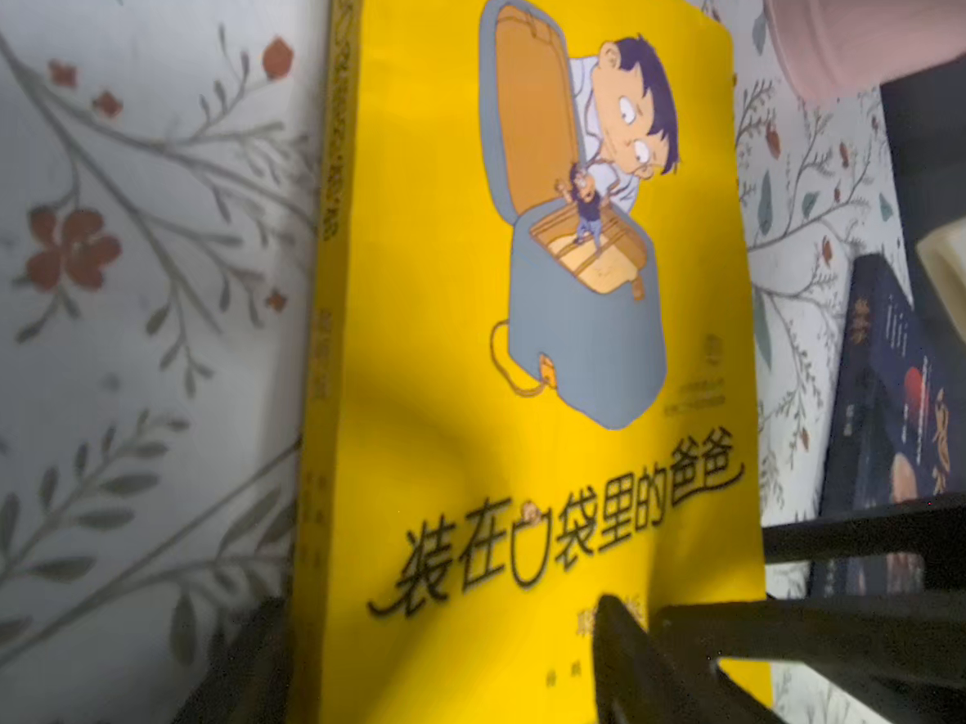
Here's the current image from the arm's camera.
Q: If the bright yellow paperback book @ (532, 454) is tapped gently on its left side as the camera sees it, so it shifts a bit, are the dark book @ (887, 451) and the bright yellow paperback book @ (532, 454) closer together or further apart afterwards?
(A) further apart
(B) closer together
A: (B) closer together
Q: Sweeping the bright yellow paperback book @ (532, 454) away from the dark book @ (887, 451) means moving it which way in the image, right or left?
(A) left
(B) right
A: (A) left
